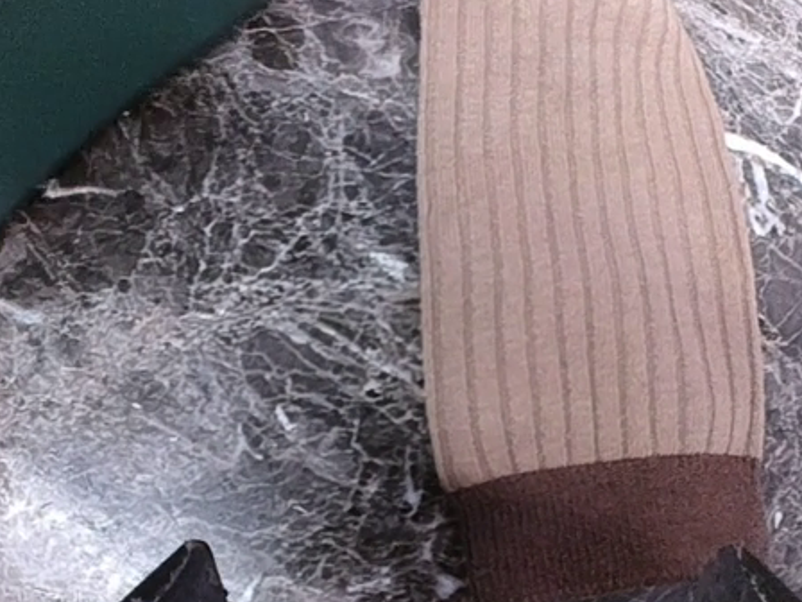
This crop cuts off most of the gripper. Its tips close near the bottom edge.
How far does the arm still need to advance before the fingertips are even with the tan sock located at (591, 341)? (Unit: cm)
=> 7
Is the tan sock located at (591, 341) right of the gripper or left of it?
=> right
